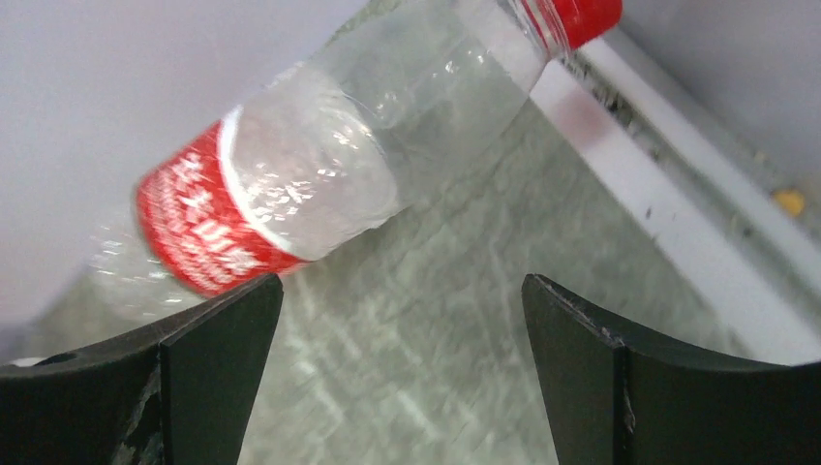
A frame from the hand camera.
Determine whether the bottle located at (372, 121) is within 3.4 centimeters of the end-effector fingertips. No
